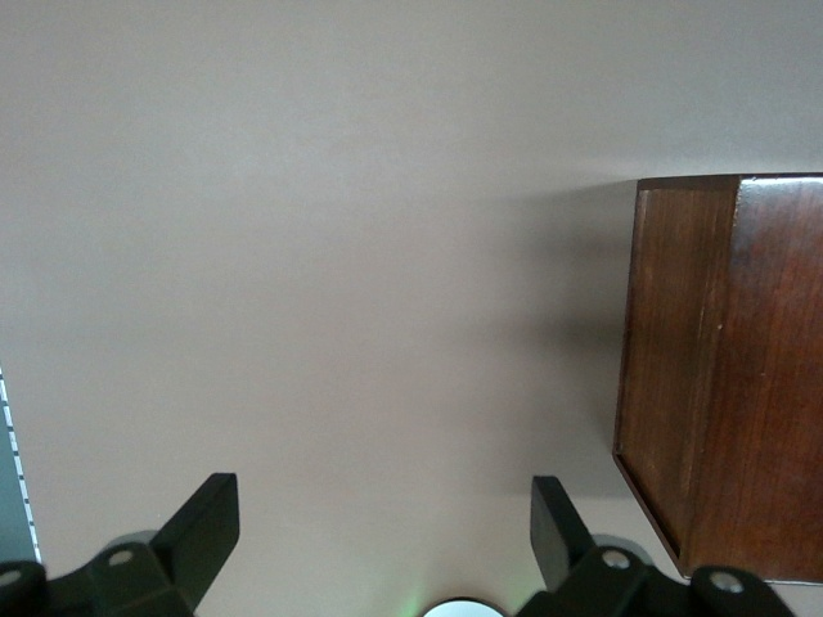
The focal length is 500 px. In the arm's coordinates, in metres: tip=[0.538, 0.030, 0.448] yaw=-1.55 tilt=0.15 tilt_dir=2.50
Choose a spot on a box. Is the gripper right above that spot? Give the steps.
Box: pixel (720, 373)
Spot straight below the gripper: (440, 288)
Offset right in the picture ≈ 0.229 m
Offset up in the picture ≈ -0.036 m
Picture right, in the arm's axes = (cos(yaw), sin(yaw)) = (cos(-1.55), sin(-1.55)) = (0.021, -1.000)
Picture up, in the arm's axes = (-sin(yaw), cos(yaw)) = (1.000, 0.021)
Move = offset right × picture right + offset up × picture up = 0.229 × (0.021, -1.000) + (-0.036) × (1.000, 0.021) = (-0.031, -0.230) m
Goal = tip + move = (0.538, 0.030) + (-0.031, -0.230) = (0.507, -0.200) m
Length of the move = √((-0.031)² + (-0.230)²) = 0.232 m
Lined up (within 0.02 m)? 0.232 ≥ 0.02, so no
